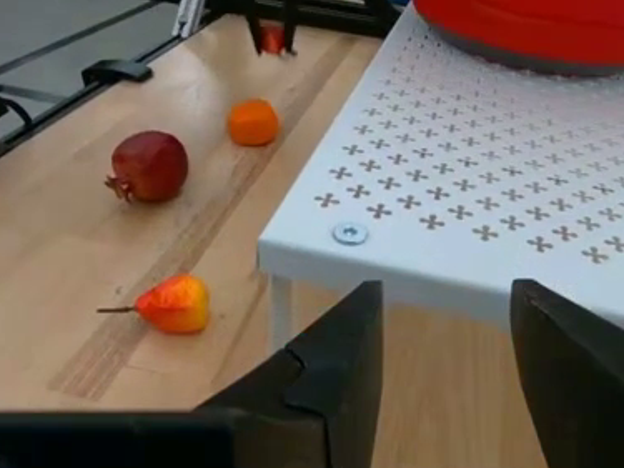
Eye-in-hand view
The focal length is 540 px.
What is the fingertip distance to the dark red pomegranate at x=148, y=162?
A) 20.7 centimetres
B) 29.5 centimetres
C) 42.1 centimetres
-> B
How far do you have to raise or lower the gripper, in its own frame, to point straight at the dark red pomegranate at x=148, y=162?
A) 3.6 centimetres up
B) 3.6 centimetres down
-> B
